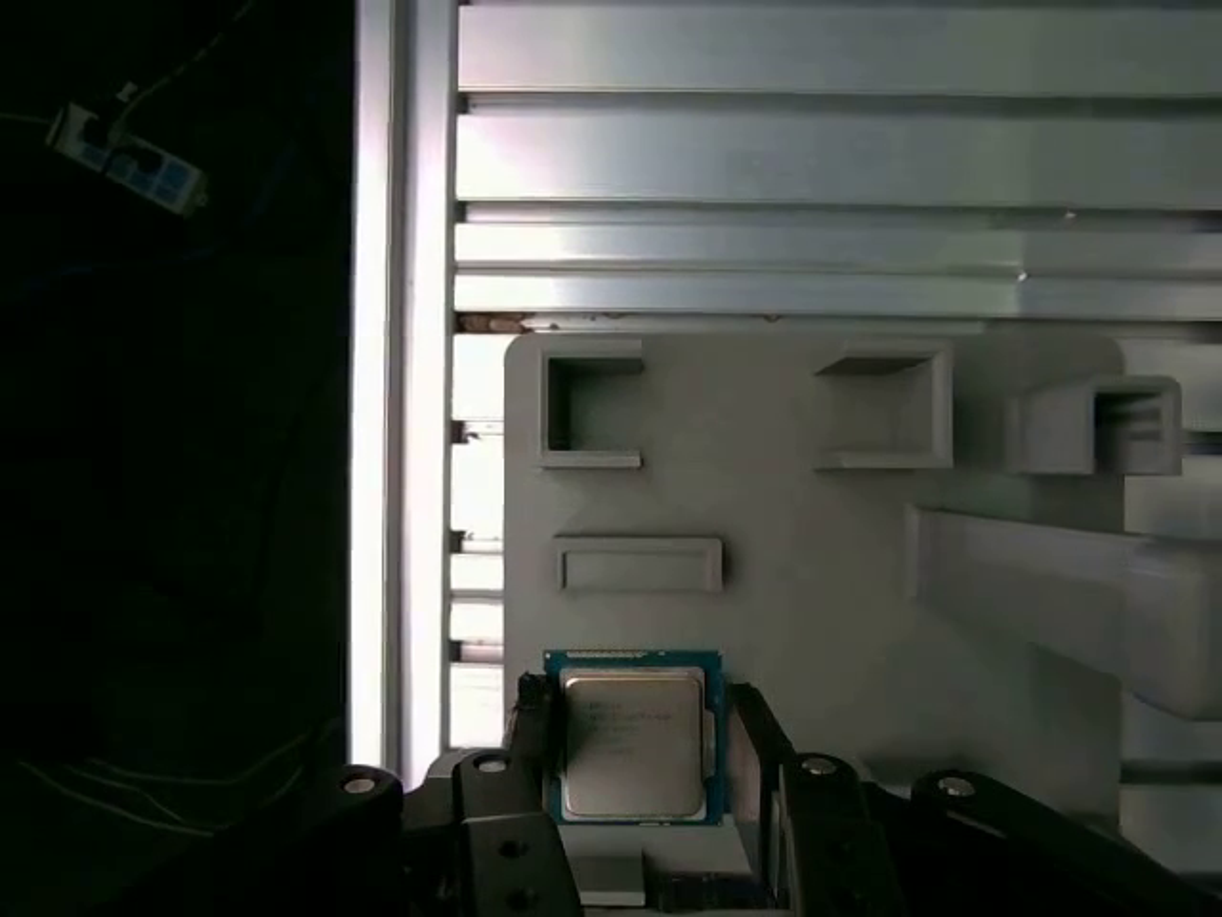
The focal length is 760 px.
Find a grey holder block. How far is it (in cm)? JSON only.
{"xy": [888, 386], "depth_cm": 26.3}
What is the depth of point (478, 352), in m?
0.275
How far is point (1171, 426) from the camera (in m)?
0.224
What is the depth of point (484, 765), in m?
0.115
